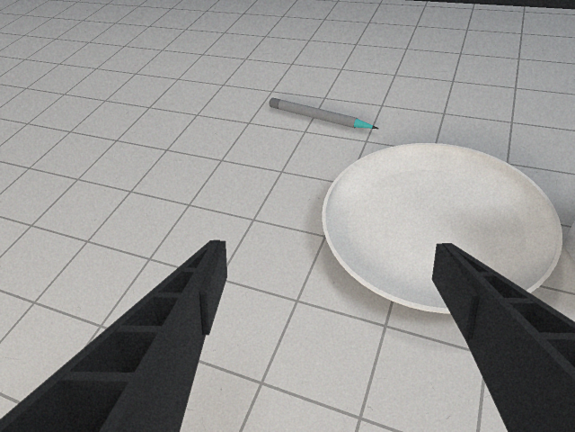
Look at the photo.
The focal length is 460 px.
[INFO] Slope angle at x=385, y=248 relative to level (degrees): 0
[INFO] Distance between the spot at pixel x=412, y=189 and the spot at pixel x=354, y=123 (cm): 9
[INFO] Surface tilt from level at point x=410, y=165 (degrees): 26
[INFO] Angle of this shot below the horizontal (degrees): 46
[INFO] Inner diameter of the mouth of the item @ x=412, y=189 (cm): 14
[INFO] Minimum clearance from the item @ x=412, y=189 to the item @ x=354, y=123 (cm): 4
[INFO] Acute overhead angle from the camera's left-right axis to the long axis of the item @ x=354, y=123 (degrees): 30
